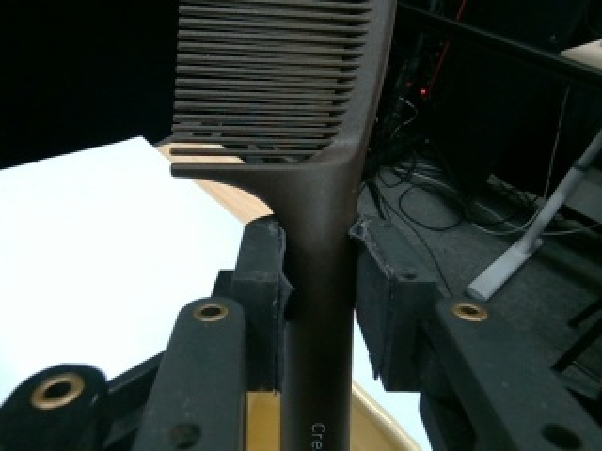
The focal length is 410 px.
Q1. what depth is the point at (448, 38) at
Measure in inches. Answer in a sentence.
A1. The distance between the lens and the point at (448, 38) is 35.0 inches.

Q2. Please give distance of the brown comb located at (285, 94) from the point at (337, 397). Measure in inches. Answer in a sentence.
A2. distance from the brown comb located at (285, 94) to the point at (337, 397) is roughly 2.9 inches

Q3. Which one's nearer, the point at (554, 23) or the brown comb located at (285, 94)? Answer in a sentence.
A3. Of the point at (554, 23) and the brown comb located at (285, 94), nearest the camera position is the brown comb located at (285, 94).

Q4. How far away does the point at (266, 25) sit from the point where this was shot (inches)? Answer in a sentence.
A4. The camera sees the point at (266, 25) at a depth of 3.6 inches.

Q5. Guess how far the point at (83, 117) is from the lens. Measure in inches. Answer in a sentence.
A5. The range from the camera to the point at (83, 117) is 30.1 inches.

Q6. Quick one: the point at (582, 136) nearer the lens than the point at (337, 397)?
A6. Nope

